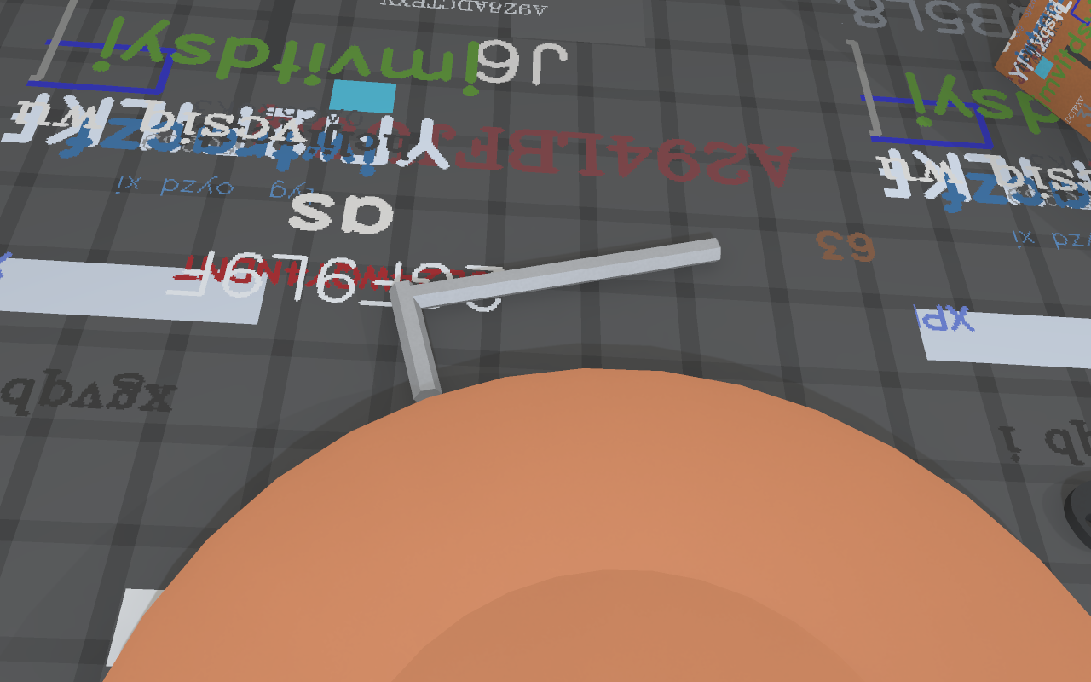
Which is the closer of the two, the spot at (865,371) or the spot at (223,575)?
The spot at (223,575)

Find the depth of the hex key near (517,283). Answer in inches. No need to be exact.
10 inches

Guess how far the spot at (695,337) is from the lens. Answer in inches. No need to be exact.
10 inches

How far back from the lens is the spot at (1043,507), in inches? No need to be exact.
10 inches

